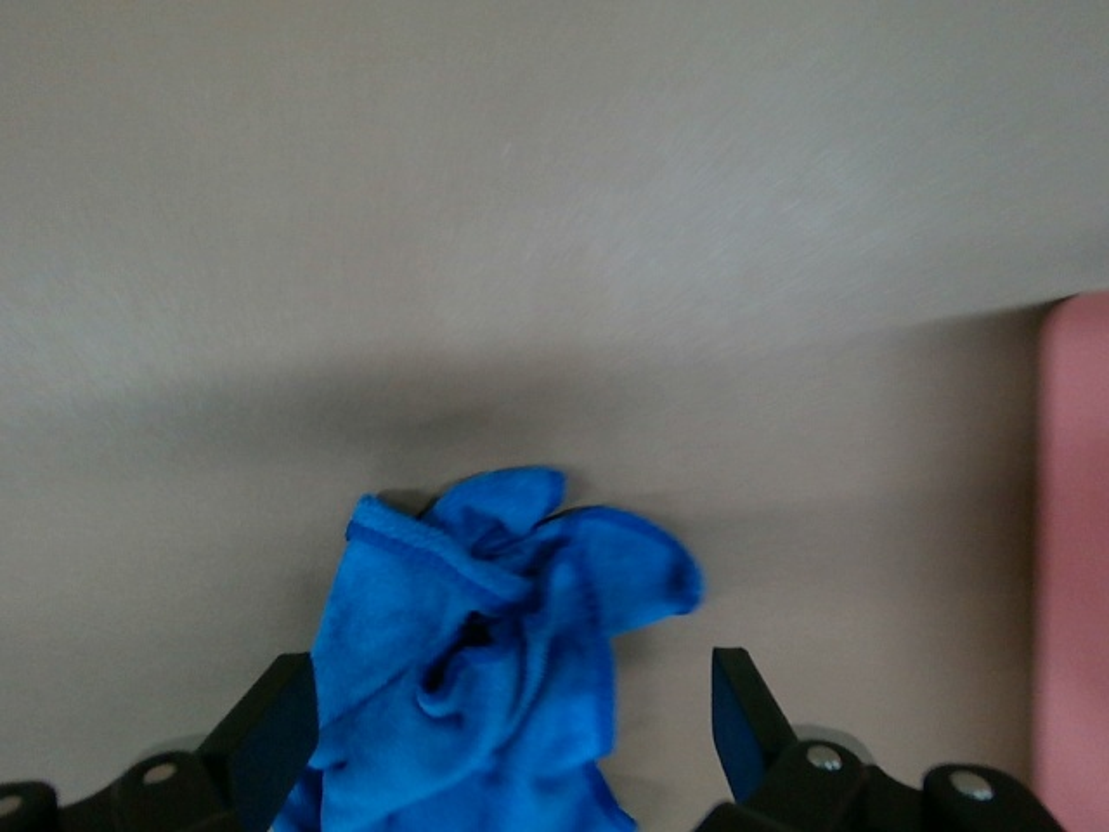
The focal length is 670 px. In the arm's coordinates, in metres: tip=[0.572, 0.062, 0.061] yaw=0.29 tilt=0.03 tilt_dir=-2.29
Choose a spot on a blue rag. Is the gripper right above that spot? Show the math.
Blue rag: pixel (475, 611)
Spot straight below the gripper: (525, 597)
Gap right in the picture ≈ -0.016 m
Gap up in the picture ≈ -0.004 m
Picture right, in the arm's axes = (cos(yaw), sin(yaw)) = (cos(0.29), sin(0.29)) = (0.958, 0.286)
Picture up, in the arm's axes = (-sin(yaw), cos(yaw)) = (-0.286, 0.958)
Move = gap right × picture right + gap up × picture up = -0.016 × (0.958, 0.286) + (-0.004) × (-0.286, 0.958) = (-0.014, -0.008) m
Target = tip + move = (0.572, 0.062) + (-0.014, -0.008) = (0.558, 0.054) m
Distance to move = √((-0.014)² + (-0.008)²) = 0.016 m
Lined up (within 0.02 m)? 0.016 < 0.02, so yes
